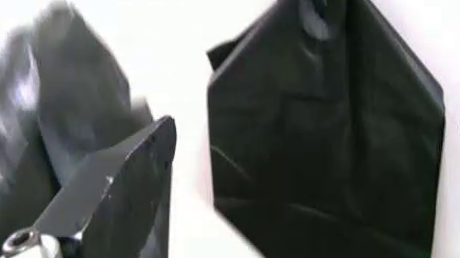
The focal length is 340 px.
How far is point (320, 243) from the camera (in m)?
0.463
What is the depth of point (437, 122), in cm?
36.8
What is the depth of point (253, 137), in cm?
46.9
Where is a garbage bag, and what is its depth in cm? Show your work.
Location: (326, 111)
Opposite edges: (209, 120), (443, 120)
Size in the image = 443 - 209 = 234 px
Actual size ≈ 30.1 cm
Distance = focal length * actual size / size in the image = 340 * 30.1 / 234 = 43.7 cm
